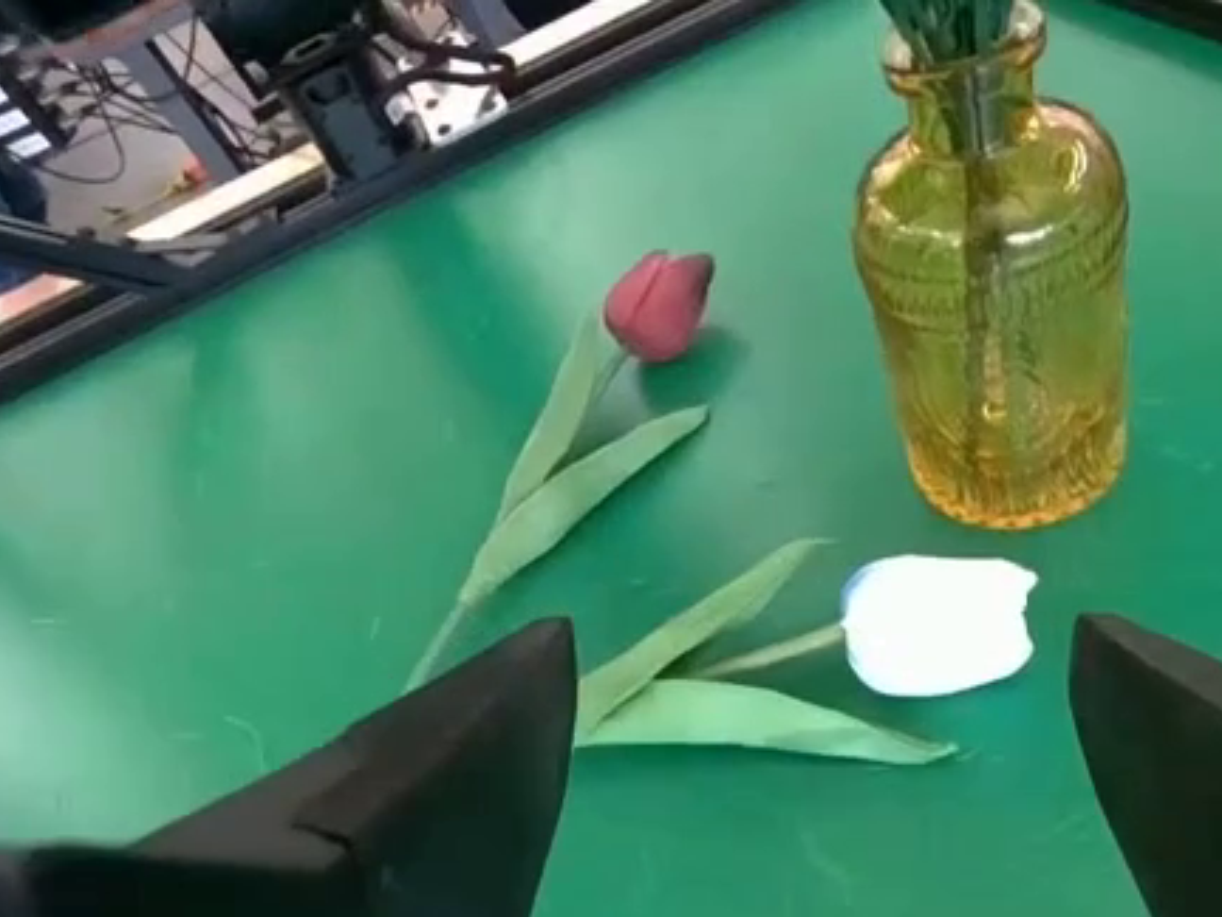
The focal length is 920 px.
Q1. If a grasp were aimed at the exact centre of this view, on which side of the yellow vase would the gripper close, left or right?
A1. left

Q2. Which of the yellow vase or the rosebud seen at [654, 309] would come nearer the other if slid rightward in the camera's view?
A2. the rosebud

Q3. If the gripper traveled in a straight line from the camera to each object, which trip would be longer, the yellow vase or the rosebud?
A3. the rosebud

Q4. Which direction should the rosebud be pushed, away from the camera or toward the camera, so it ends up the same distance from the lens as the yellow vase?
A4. toward the camera

